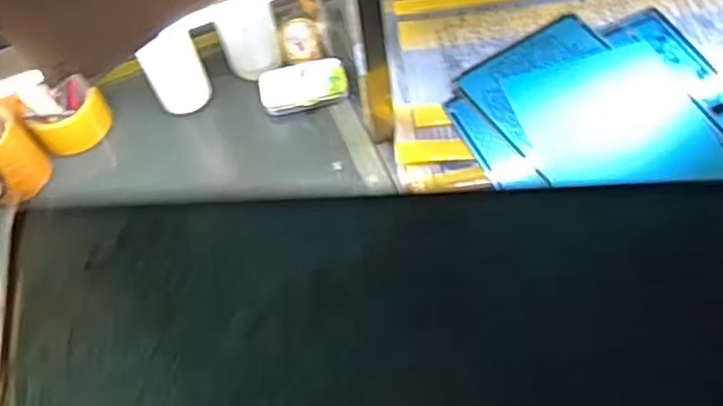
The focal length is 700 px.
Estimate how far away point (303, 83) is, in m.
0.928
